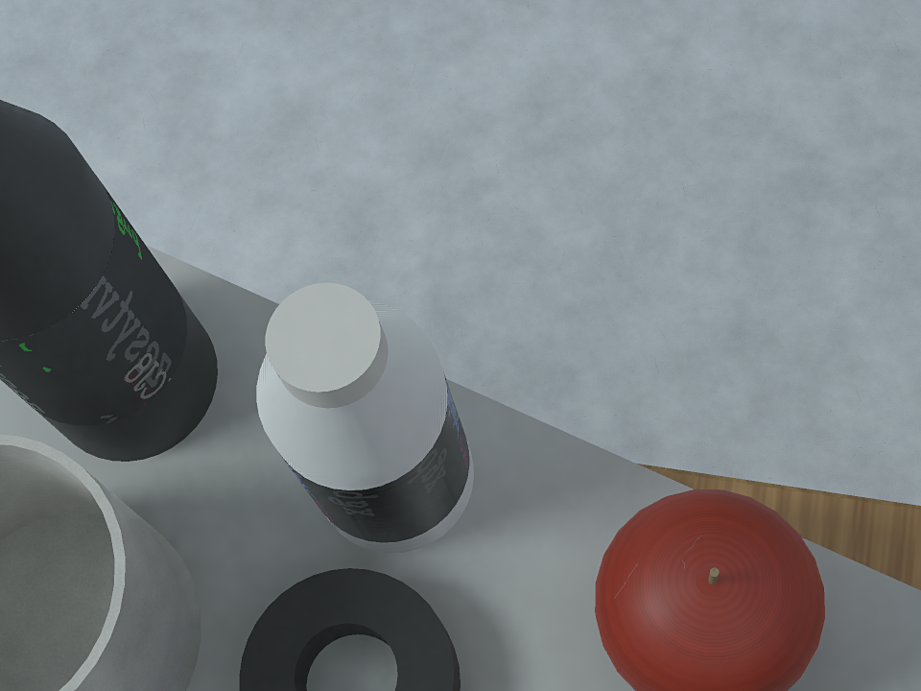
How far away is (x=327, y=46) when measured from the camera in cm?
158.8

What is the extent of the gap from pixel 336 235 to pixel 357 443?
1.10 metres

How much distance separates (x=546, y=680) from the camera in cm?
49.6

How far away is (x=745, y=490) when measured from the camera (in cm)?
51.3

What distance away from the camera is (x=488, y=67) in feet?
5.12

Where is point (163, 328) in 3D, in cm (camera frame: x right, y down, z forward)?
(-9.1, -0.5, 48.4)

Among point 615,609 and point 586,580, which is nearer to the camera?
point 615,609

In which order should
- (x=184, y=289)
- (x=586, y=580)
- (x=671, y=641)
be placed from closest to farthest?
(x=671, y=641)
(x=586, y=580)
(x=184, y=289)

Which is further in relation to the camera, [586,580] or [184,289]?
[184,289]

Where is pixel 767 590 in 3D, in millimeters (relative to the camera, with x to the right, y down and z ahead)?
(85, 68, 439)

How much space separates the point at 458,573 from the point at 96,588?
0.390ft

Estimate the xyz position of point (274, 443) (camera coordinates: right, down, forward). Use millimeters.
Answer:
(-51, 27, 437)

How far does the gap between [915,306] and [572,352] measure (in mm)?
312

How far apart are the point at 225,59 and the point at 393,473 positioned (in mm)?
1220

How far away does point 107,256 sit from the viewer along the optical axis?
1.424 feet

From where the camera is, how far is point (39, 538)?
1.726ft

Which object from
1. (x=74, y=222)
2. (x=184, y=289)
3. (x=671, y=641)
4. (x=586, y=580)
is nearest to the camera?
(x=74, y=222)

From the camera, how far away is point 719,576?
0.44 metres

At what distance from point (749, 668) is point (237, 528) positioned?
17.9cm

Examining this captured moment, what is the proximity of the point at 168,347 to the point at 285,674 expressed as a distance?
0.11 metres

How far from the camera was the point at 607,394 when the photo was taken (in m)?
1.43

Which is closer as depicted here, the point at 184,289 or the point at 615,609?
the point at 615,609

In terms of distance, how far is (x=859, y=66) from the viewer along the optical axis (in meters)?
1.52
